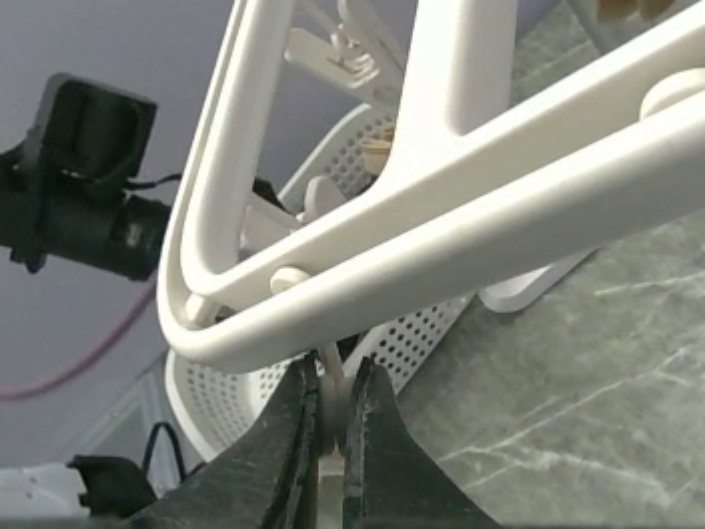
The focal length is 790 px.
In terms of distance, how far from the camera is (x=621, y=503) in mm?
490

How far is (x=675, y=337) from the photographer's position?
52.4 cm

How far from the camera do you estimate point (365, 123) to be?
2.530 feet

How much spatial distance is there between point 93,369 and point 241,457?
877 millimetres

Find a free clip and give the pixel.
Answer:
(359, 61)

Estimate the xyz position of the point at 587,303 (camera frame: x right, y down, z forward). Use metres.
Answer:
(0.176, 0.029, 0.585)

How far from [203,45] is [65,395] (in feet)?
1.469

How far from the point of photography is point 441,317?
0.639 metres

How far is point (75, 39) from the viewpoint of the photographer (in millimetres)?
711

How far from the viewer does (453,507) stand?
0.081m

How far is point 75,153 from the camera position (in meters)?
0.501

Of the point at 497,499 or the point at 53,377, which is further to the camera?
the point at 53,377

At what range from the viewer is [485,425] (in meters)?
0.589

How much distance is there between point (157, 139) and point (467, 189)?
2.286ft

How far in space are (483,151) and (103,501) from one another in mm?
570

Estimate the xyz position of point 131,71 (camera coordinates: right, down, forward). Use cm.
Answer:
(-20.6, -18.0, 74.1)

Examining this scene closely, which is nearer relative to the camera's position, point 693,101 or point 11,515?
point 693,101

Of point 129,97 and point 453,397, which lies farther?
point 453,397
